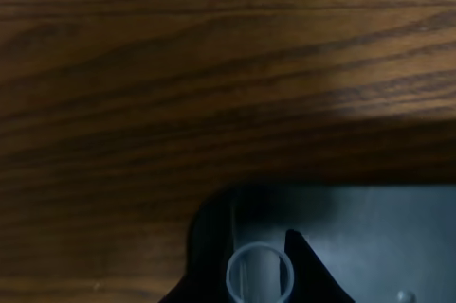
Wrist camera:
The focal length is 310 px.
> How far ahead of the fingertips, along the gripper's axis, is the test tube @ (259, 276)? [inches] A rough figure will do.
about 1 in
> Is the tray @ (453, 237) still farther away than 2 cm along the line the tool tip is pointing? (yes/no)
yes
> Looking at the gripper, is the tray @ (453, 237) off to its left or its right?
right
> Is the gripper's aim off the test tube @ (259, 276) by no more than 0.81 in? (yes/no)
no
